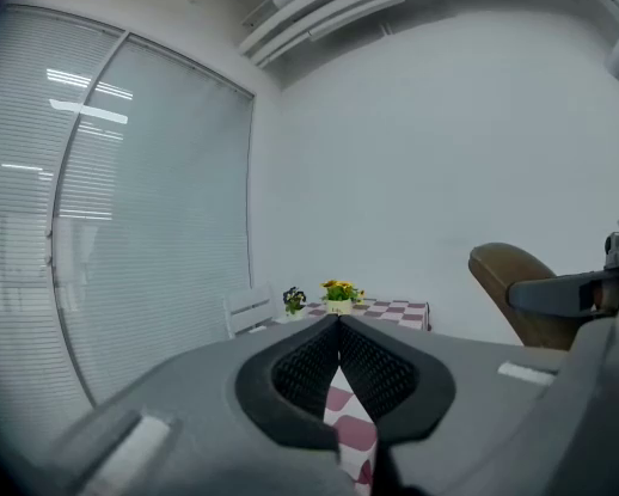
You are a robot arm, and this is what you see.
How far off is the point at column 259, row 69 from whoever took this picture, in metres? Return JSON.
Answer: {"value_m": 1.129}
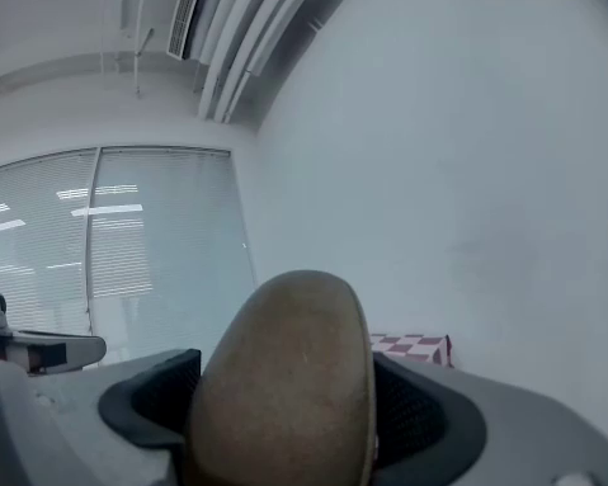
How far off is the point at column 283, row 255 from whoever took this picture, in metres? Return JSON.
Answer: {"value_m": 1.390}
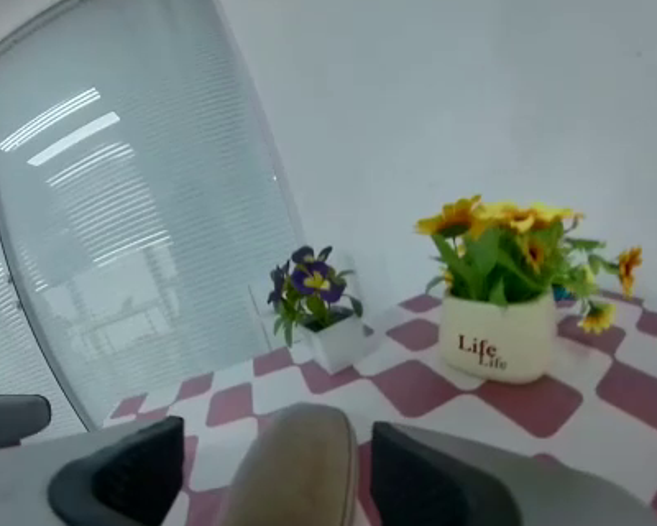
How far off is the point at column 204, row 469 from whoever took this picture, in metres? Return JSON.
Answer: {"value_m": 0.164}
